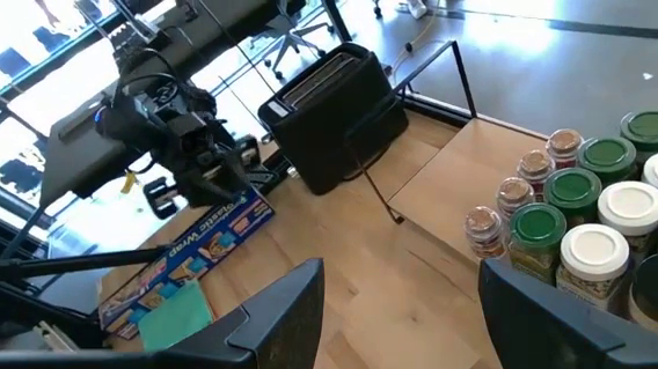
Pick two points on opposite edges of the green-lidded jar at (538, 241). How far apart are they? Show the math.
Actual size ≈ 3.7 cm
Edges: (511, 236), (558, 246)
Size in pixels = √((558 - 511)² + (246 - 236)²) = 48 px
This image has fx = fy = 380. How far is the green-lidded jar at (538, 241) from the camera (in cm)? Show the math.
Distance = focal length · actual size / size in pixels = 380 · 3.7 / 48 = 29.3 cm
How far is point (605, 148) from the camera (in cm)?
33.0
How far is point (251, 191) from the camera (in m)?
0.673
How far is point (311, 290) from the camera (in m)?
0.087
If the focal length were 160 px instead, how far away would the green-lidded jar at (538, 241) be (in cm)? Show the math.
Distance = focal length · actual size / size in pixels = 160 · 3.7 / 48 = 12.3 cm
